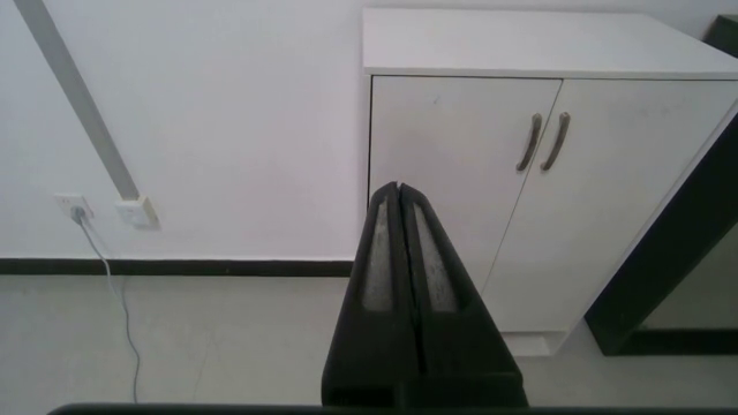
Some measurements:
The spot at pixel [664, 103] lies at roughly 49.5 centimetres from the camera.
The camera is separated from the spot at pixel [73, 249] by 106.5 centimetres.
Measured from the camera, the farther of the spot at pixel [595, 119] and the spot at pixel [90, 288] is the spot at pixel [90, 288].
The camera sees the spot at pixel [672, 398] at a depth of 93.9 centimetres.
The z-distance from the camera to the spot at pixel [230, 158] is 86.1 centimetres.
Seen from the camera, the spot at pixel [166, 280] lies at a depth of 112.2 centimetres.
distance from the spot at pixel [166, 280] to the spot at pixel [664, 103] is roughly 121.4 centimetres
